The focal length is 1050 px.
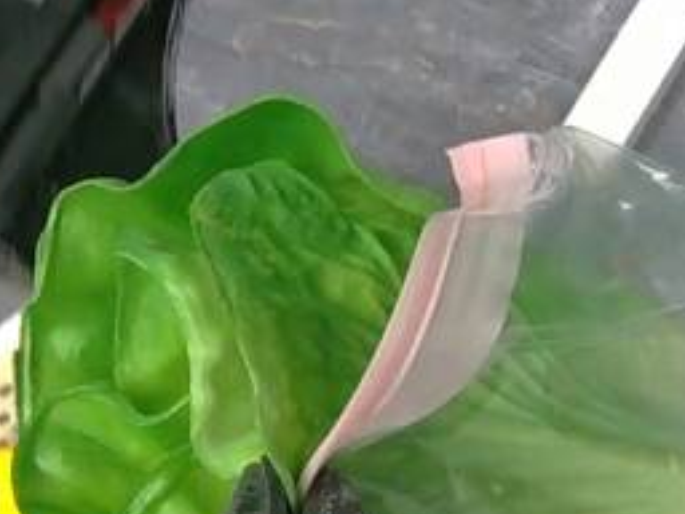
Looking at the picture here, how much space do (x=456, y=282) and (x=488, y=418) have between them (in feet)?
0.120

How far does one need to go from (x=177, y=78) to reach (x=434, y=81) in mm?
144

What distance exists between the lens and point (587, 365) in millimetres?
200

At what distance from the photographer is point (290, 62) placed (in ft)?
1.851

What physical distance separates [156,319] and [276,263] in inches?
0.87

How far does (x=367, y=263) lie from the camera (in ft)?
0.552

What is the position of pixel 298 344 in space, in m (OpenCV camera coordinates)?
(-0.007, 0.013, 0.154)

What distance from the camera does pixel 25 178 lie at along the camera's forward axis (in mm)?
278

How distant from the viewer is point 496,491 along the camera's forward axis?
175 mm

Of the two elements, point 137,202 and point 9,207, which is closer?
point 137,202

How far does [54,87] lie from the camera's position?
282 millimetres

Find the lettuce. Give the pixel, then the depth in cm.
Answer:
[145,344], 16.8 cm

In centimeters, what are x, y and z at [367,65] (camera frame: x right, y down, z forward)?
(1.3, -9.8, 55.0)

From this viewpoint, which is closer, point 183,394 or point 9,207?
point 183,394

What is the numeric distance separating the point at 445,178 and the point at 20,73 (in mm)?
270

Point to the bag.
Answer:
(667, 451)

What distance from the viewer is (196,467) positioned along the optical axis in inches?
6.14

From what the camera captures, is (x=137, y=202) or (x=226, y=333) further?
(x=137, y=202)

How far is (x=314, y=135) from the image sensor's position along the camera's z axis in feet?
0.589
